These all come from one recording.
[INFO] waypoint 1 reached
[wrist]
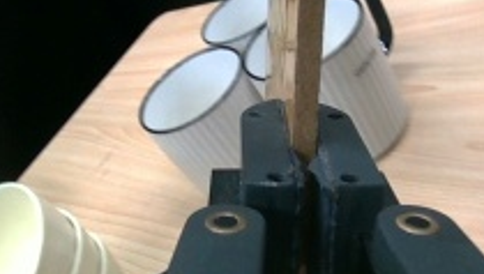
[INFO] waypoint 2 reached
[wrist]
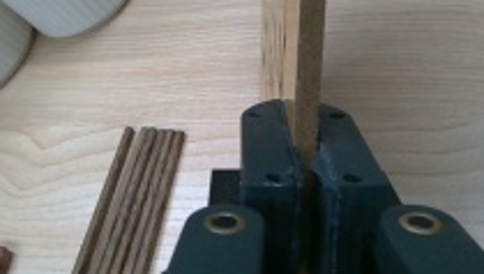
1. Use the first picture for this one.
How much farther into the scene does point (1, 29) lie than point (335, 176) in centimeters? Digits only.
134.1
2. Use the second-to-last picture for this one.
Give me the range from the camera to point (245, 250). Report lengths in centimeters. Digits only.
6.7
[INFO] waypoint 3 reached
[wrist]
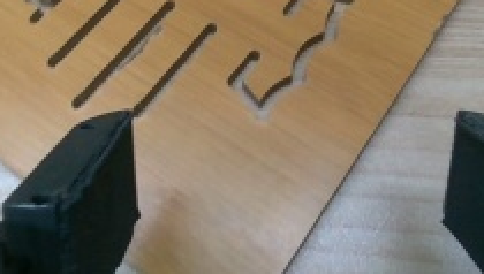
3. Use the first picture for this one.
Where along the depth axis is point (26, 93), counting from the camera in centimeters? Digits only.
149.3
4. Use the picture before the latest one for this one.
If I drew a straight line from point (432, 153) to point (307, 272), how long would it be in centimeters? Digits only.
11.7
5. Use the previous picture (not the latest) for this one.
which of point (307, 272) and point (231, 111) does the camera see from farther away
point (231, 111)
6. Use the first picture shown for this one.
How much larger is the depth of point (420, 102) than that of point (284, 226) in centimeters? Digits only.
28.2
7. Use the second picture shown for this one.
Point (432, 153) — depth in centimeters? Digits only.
18.8
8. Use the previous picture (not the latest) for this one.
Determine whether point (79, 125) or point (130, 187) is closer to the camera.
point (130, 187)
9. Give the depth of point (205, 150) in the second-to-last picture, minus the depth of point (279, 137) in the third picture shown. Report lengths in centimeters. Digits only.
10.6
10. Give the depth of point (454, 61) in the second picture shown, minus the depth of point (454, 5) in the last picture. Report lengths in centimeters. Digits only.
6.0
